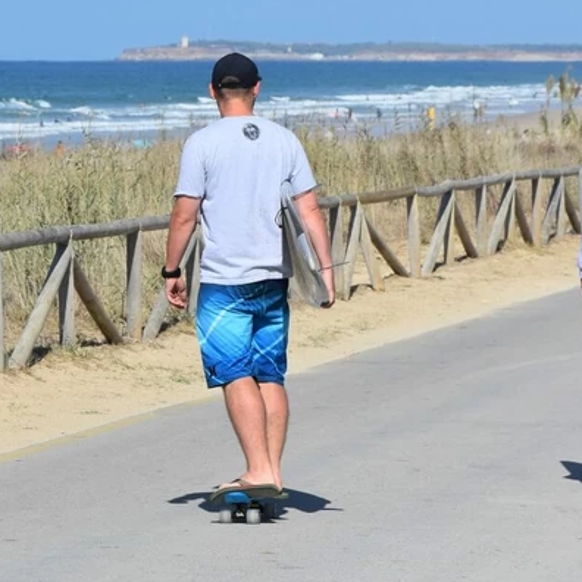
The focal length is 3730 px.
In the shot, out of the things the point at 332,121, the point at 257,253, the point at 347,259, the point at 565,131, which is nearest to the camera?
the point at 257,253

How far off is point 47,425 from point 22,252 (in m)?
7.86

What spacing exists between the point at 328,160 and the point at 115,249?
1414 centimetres

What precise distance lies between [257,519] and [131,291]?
11.8 meters

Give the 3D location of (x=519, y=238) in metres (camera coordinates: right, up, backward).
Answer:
(2.73, 0.62, -44.64)

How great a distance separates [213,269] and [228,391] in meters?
0.54

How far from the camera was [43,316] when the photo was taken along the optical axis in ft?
79.6

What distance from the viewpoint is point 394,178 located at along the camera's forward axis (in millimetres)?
46479

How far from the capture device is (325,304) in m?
15.5

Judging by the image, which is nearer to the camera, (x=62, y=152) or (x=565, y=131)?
(x=62, y=152)

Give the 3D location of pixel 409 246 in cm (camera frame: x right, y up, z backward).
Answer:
(117, 44, -3692)

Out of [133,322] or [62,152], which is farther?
[62,152]

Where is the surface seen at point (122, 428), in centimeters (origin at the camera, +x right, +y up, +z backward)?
(-92, -75, -2052)

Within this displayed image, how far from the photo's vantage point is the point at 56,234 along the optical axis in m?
24.5

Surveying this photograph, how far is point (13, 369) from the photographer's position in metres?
23.9

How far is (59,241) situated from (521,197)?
839 inches

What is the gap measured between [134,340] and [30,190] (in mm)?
4048

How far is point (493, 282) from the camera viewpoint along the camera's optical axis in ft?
123

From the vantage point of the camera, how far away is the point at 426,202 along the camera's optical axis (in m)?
46.7

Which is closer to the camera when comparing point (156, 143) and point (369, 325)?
point (369, 325)

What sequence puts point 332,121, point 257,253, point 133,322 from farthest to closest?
point 332,121 > point 133,322 > point 257,253

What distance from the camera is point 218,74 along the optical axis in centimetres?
1501

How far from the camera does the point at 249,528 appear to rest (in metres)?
15.1
